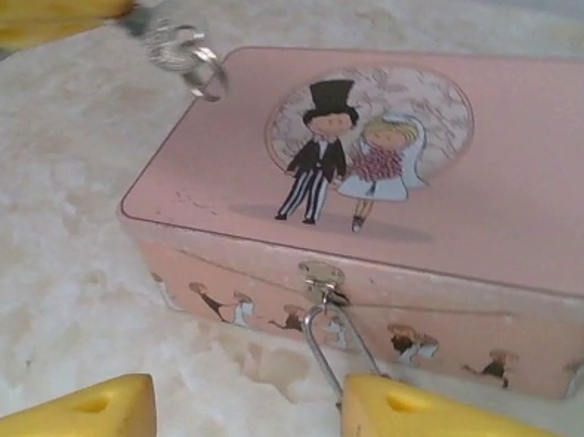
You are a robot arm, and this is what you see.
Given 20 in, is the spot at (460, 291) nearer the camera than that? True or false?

True.

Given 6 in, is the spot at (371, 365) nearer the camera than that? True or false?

False.

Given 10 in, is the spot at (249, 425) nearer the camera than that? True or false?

False.

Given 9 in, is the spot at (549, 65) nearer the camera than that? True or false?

False.

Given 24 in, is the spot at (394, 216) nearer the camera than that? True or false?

True.

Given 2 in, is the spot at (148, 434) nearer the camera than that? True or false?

False.

